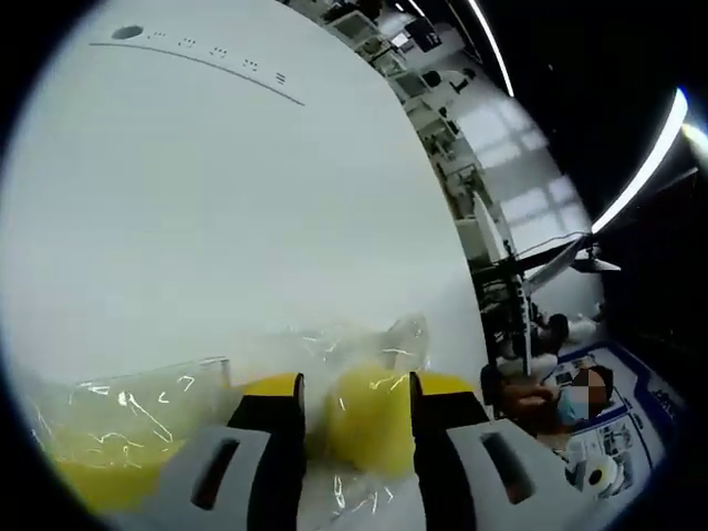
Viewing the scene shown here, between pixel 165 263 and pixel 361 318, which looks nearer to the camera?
pixel 165 263

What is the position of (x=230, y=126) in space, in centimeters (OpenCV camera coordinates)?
(-9.5, -10.3, 13.3)

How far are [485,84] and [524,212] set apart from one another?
315.7 centimetres

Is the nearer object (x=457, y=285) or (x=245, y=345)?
(x=245, y=345)

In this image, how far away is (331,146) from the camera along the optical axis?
0.744 feet

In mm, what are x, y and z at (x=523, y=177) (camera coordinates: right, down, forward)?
(3097, -1642, 3353)

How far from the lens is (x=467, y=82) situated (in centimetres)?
210.1

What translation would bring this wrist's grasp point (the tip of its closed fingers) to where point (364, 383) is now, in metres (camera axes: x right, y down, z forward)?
(0.007, 0.037, 0.034)

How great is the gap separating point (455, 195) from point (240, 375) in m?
4.66

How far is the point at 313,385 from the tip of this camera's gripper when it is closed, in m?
0.03

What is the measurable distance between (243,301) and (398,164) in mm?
342

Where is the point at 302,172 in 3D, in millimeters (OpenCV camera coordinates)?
(-46, -77, 180)

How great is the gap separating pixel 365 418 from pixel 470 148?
4.98 m

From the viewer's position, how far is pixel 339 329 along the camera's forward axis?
15.8 cm

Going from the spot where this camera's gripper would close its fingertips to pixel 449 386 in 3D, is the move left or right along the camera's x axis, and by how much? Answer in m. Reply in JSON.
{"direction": "right", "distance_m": 0.040}

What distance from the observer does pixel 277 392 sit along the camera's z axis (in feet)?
0.27

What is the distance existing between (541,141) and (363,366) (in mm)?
5230

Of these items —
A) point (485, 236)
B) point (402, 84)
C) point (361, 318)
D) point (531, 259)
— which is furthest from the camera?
point (402, 84)

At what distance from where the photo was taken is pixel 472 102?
3756 mm

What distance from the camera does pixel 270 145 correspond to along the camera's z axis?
16.0 centimetres

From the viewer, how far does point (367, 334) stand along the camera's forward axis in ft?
0.58

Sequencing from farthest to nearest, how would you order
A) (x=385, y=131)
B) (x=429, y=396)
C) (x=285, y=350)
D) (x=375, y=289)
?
(x=385, y=131) > (x=375, y=289) > (x=285, y=350) > (x=429, y=396)

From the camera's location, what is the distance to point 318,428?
0.12m

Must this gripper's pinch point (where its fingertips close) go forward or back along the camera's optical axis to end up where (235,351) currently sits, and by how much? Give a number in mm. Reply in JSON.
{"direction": "back", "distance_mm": 24}

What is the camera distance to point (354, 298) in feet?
0.59

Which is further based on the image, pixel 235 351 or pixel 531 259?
pixel 531 259

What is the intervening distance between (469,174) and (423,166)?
13.992 feet
